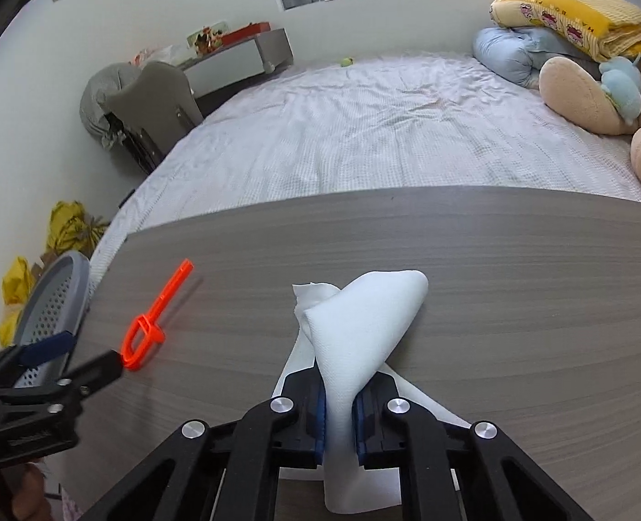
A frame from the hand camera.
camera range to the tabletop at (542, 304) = 12.2 cm
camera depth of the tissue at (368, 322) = 10.9 cm
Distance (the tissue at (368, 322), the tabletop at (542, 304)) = 10.7 cm
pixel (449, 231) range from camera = 17.3 cm
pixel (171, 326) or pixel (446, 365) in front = Pixel (446, 365)
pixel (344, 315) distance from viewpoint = 11.2 cm
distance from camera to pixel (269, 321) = 16.5 cm
